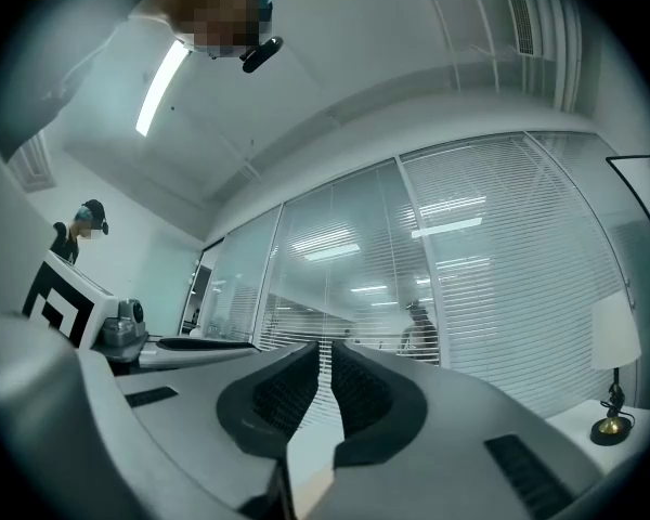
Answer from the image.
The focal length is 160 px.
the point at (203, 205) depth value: 9.1 feet.
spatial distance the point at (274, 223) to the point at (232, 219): 4.0 feet.
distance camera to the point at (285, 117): 5.3 feet.
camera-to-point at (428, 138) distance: 3.2 feet.
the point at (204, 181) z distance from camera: 8.1 feet.
